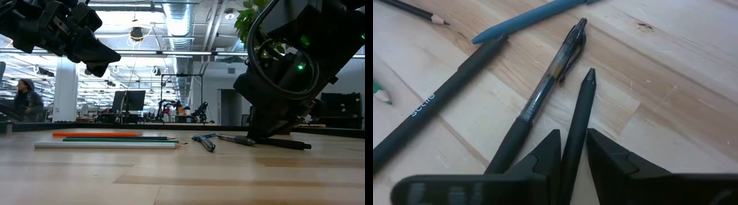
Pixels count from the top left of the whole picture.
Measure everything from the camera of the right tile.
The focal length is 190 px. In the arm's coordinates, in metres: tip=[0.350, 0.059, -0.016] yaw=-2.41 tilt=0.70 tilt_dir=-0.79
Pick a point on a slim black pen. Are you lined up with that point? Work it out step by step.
Slim black pen: at (582, 105)
Where the gripper would land if it went straight down: (574, 134)
Offset right in the image ≈ 0.005 m
Offset up in the image ≈ 0.018 m
Image right, in the arm's axes = (cos(yaw), sin(yaw)) = (cos(-2.41), sin(-2.41)) = (-0.744, -0.668)
Image up, in the arm's axes = (-sin(yaw), cos(yaw)) = (0.668, -0.744)
Move = offset right × image right + offset up × image up = 0.005 × (-0.744, -0.668) + 0.018 × (0.668, -0.744) = (0.008, -0.017) m
Goal = tip + move = (0.350, 0.059) + (0.008, -0.017) = (0.358, 0.042) m
Distance to move = √(0.008² + (-0.017)²) = 0.019 m
Lined up (within 0.02 m)? 0.019 < 0.02, so yes
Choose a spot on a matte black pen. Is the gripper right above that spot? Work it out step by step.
Matte black pen: at (442, 98)
Where the gripper would land if it went straight down: (574, 134)
Offset right in the image ≈ -0.085 m
Offset up in the image ≈ 0.024 m
Image right, in the arm's axes = (cos(yaw), sin(yaw)) = (cos(-2.41), sin(-2.41)) = (-0.744, -0.668)
Image up, in the arm's axes = (-sin(yaw), cos(yaw)) = (0.668, -0.744)
Move = offset right × image right + offset up × image up = -0.085 × (-0.744, -0.668) + 0.024 × (0.668, -0.744) = (0.079, 0.039) m
Goal = tip + move = (0.350, 0.059) + (0.079, 0.039) = (0.429, 0.098) m
Distance to move = √(0.079² + 0.039²) = 0.088 m
Lined up (within 0.02 m)? 0.088 ≥ 0.02, so no
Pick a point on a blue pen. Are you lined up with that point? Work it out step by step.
Blue pen: at (535, 15)
Where the gripper would land if it went straight down: (574, 134)
Offset right in the image ≈ -0.027 m
Offset up in the image ≈ 0.093 m
Image right, in the arm's axes = (cos(yaw), sin(yaw)) = (cos(-2.41), sin(-2.41)) = (-0.744, -0.668)
Image up, in the arm's axes = (-sin(yaw), cos(yaw)) = (0.668, -0.744)
Move = offset right × image right + offset up × image up = -0.027 × (-0.744, -0.668) + 0.093 × (0.668, -0.744) = (0.082, -0.051) m
Goal = tip + move = (0.350, 0.059) + (0.082, -0.051) = (0.432, 0.008) m
Distance to move = √(0.082² + (-0.051)²) = 0.097 m
Lined up (within 0.02 m)? 0.097 ≥ 0.02, so no
